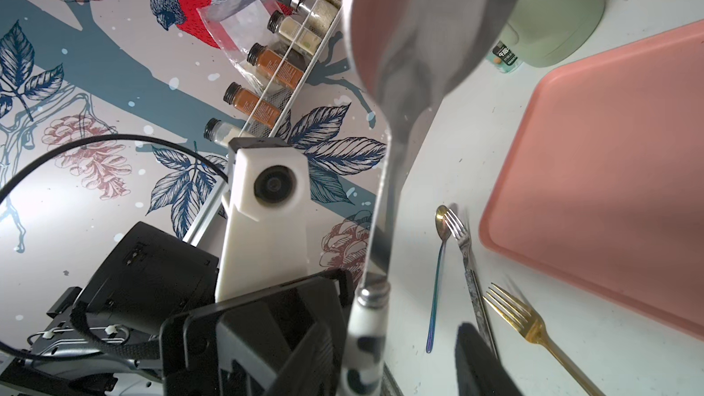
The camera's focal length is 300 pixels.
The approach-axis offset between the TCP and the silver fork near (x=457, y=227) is 327 mm.
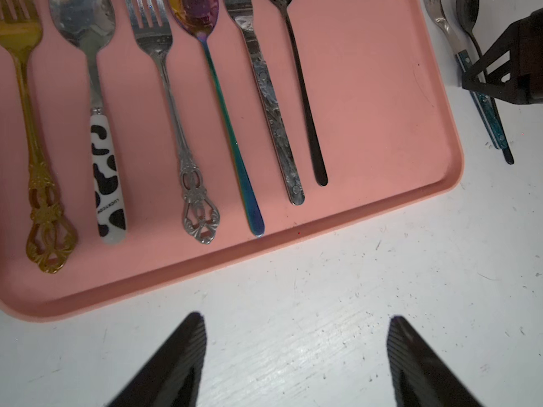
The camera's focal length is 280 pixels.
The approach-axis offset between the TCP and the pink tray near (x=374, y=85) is 225 mm.
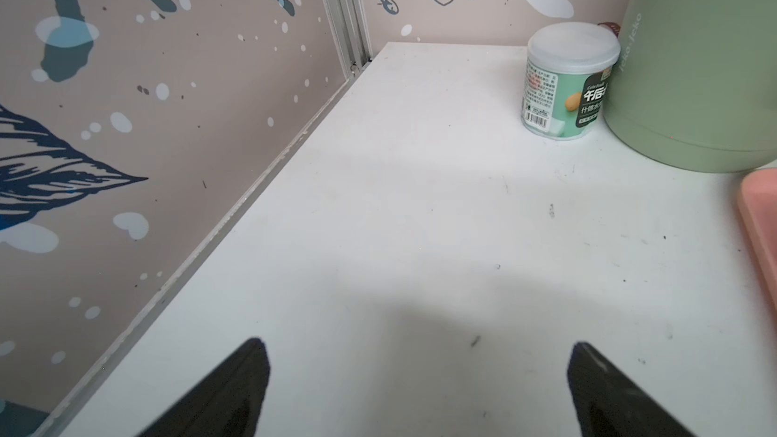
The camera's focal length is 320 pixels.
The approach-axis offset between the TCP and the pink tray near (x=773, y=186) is 124 mm.
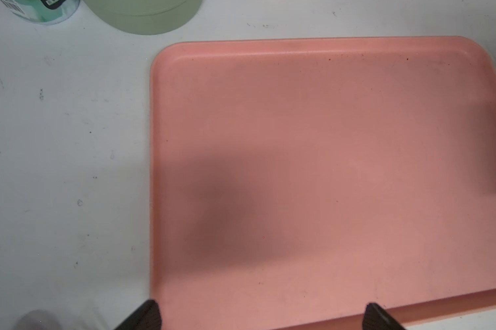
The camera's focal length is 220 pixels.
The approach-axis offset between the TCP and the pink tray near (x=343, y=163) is 147 mm.
